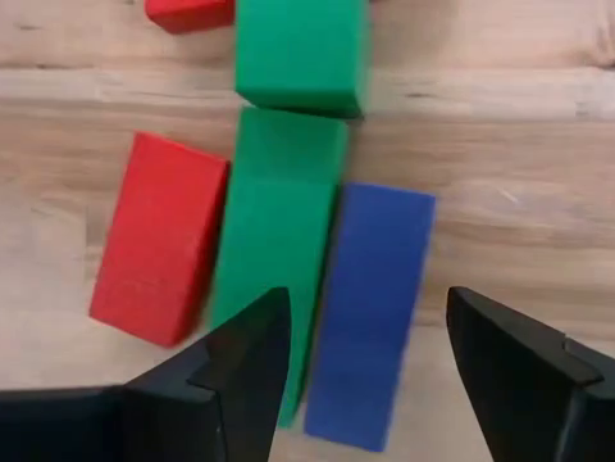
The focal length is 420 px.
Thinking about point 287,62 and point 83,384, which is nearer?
point 287,62

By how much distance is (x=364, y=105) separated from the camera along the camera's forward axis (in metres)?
0.123

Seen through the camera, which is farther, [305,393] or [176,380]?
[305,393]

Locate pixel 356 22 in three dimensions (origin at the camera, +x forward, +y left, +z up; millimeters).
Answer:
(99, -12, 50)

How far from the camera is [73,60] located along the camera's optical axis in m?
0.150

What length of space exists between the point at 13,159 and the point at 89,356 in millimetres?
76

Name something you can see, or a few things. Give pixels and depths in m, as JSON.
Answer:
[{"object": "green cube", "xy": [301, 51], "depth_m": 0.102}, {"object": "green bar", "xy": [270, 257], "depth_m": 0.122}, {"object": "blue bar", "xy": [369, 315], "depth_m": 0.117}, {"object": "red block", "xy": [162, 238], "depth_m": 0.130}]

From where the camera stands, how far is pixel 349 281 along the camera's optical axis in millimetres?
117

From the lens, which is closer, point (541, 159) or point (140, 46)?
point (541, 159)

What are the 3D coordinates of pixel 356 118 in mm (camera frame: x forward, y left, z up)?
(127, -15, 34)

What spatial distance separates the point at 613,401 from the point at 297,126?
95mm

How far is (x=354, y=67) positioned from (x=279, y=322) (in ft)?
0.205

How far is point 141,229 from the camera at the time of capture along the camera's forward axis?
13.1cm

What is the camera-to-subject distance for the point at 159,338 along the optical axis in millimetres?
132

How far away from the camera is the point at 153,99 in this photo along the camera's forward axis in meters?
0.144

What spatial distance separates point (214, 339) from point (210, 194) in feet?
0.195

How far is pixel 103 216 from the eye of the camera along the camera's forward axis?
5.95 inches

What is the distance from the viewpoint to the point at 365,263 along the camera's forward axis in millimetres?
116
